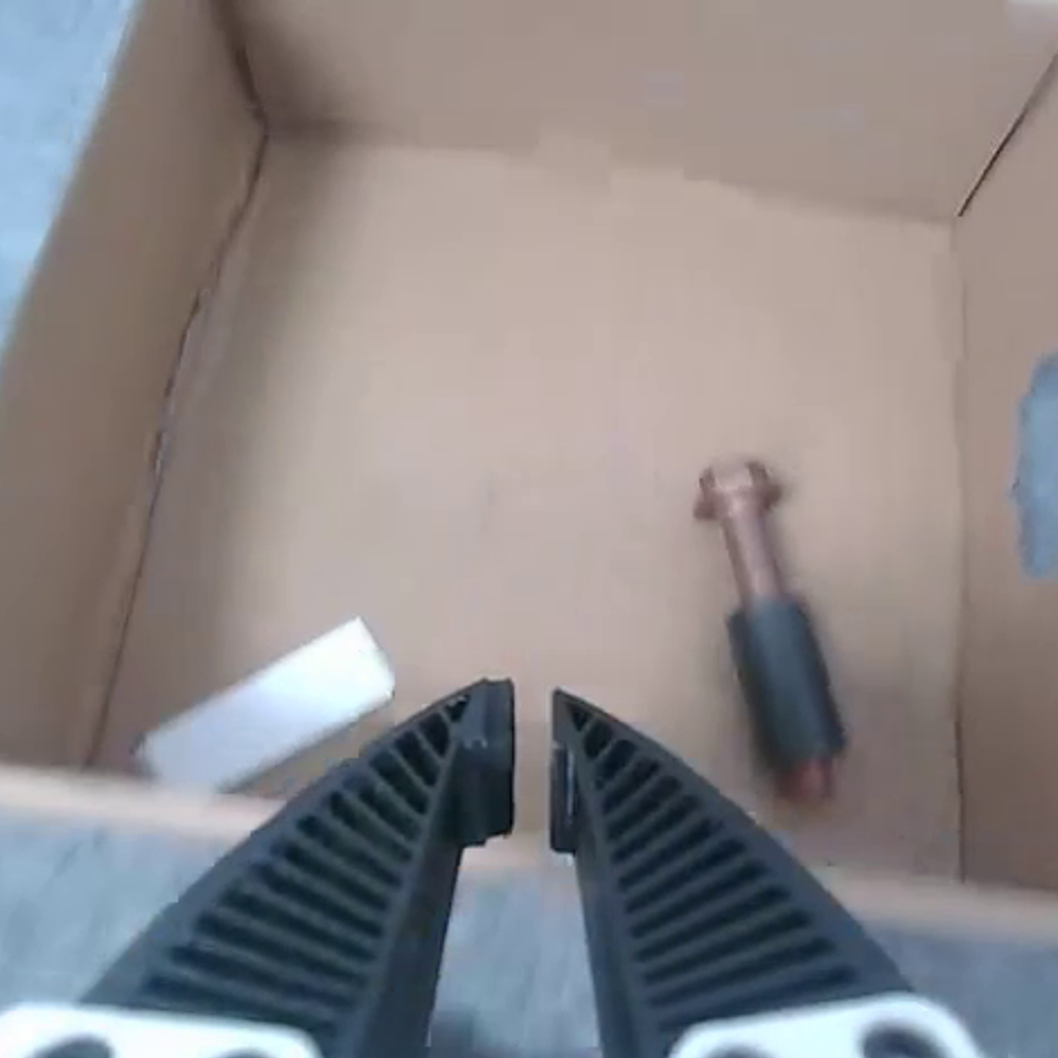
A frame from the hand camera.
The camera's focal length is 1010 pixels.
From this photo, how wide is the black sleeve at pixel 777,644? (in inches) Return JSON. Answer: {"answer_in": 0.7}
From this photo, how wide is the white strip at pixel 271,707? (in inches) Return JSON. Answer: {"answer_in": 0.8}
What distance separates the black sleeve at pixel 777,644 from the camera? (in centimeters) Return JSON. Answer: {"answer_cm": 21.4}
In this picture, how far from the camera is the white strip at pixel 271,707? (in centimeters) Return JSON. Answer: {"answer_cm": 21.2}
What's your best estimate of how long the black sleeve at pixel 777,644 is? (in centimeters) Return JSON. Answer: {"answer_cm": 3.6}
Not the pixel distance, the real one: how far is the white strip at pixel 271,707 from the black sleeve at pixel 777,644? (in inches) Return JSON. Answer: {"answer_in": 4.2}
